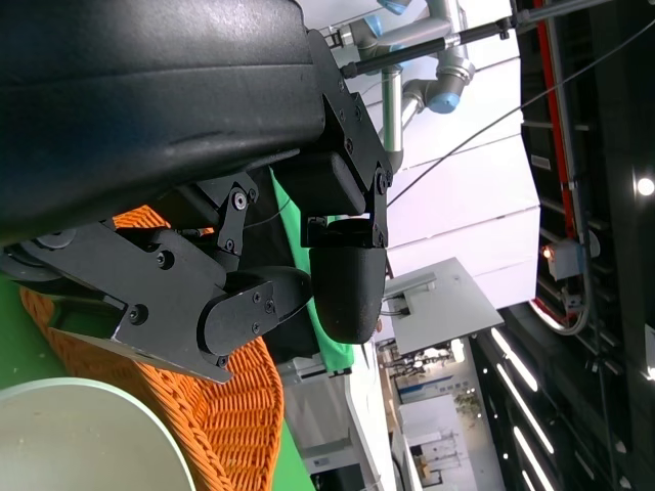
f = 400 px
Give the depth of the point at [500, 146] relative to the camera. In inches, please. Leave out the unit. Answer: 77
Who is nearer to the camera, the point at [297, 247] or the basket wall at pixel [246, 408]? Answer: basket wall at pixel [246, 408]
Does the point at [206, 78] sit beyond the 4.4 inches mark from the camera? Return a boolean. Answer: false
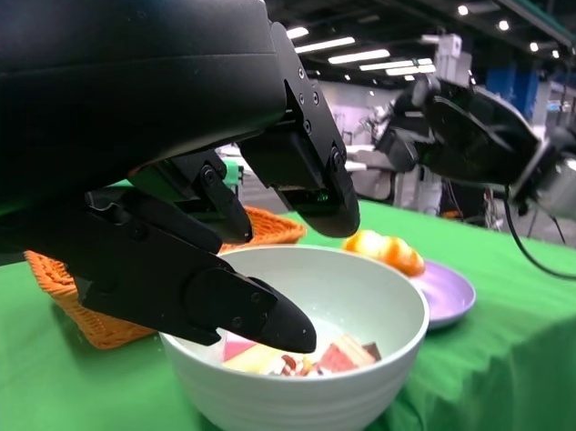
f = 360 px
Give the depth of the point at [157, 29] relative to the camera. In inches, please. Leave out the unit. Answer: 3
Who is nearer to the camera, the point at [557, 71] or the point at [175, 268]? Answer: point at [175, 268]
Does the point at [256, 93] sit beyond the 9 inches mark from the camera? Return a boolean. Answer: false
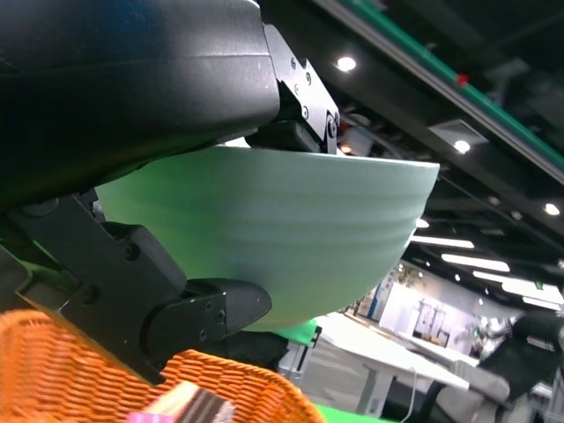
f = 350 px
Give the depth of the bowl at pixel [292, 229] relative to the camera. In inches, please. Leave out the unit. Answer: 4
Who is nearer to the camera, the point at [105, 312] or the point at [274, 18]? Answer: point at [105, 312]
Does the point at [501, 244] sit beyond the 380 inches mark from the camera? Return a boolean. Answer: false
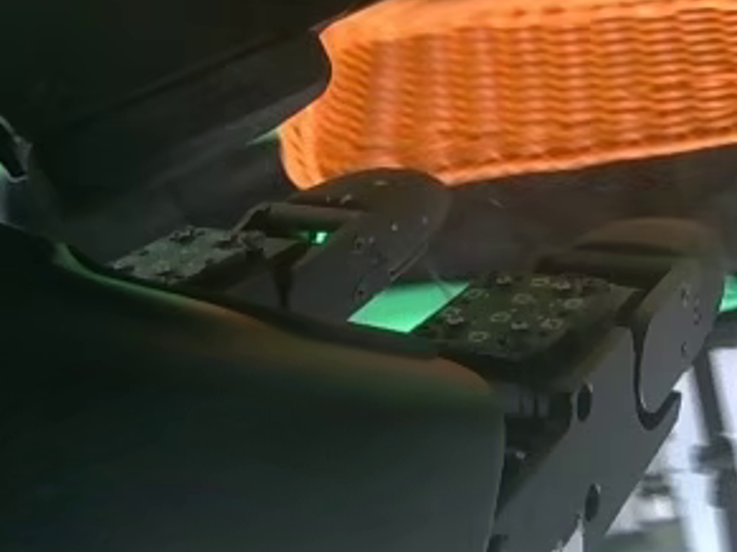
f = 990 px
Give the depth of the point at [132, 105] relative to the camera. In inches, please. Leave out the unit. Answer: 3
Who is nearer to the camera, the point at [62, 69] or the basket at pixel [662, 62]? Answer: point at [62, 69]
Does the point at [718, 492] sit beyond the 43 inches mark from the camera? Return a boolean. Answer: false
